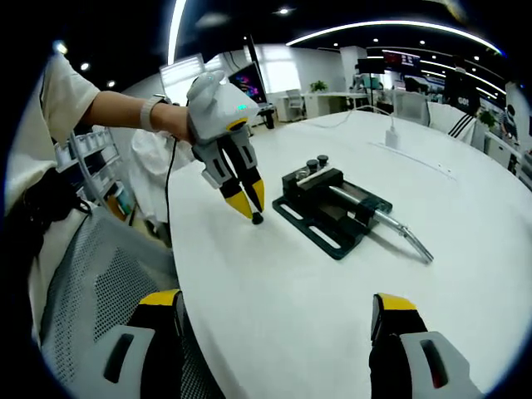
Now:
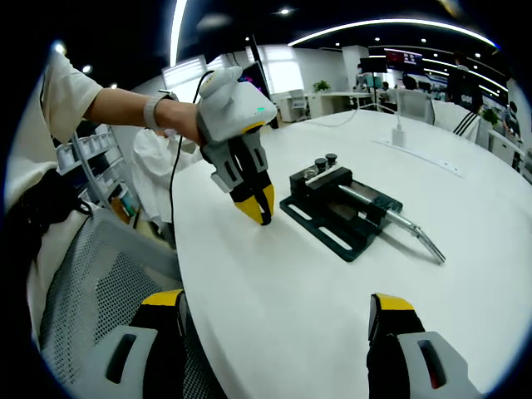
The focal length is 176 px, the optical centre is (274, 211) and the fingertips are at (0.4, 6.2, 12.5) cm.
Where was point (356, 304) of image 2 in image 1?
[346, 303]
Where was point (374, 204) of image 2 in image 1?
[362, 205]
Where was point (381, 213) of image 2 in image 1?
[370, 213]
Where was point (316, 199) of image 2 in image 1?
[307, 199]
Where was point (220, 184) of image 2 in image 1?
[210, 180]
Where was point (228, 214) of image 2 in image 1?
[220, 212]
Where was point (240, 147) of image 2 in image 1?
[229, 145]
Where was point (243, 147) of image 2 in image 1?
[232, 145]
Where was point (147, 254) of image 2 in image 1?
[144, 253]
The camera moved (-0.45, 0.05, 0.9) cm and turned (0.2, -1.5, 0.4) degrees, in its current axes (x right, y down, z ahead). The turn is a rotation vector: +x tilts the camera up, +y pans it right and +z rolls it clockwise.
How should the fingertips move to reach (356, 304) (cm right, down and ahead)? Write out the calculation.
Same point in image 1: (346, 303)
Lens distortion: too large to triangulate
Estimated depth ≈ 14.0 cm
Right of the camera ≈ 7.9 cm
Down from the camera ≈ 9.0 cm
Offset = (right, down, depth) − fingertips = (7.9, 9.0, 14.0) − (0.4, 6.2, 12.5) = (7.5, 2.8, 1.5) cm
Between the fingers? no
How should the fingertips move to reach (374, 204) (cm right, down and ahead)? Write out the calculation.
Same point in image 1: (362, 205)
Lens distortion: too large to triangulate
Estimated depth ≈ 18.0 cm
Right of the camera ≈ 11.6 cm
Down from the camera ≈ -0.8 cm
Offset = (right, down, depth) − fingertips = (11.6, -0.8, 18.0) − (0.4, 6.2, 12.5) = (11.2, -7.0, 5.5) cm
Between the fingers? no
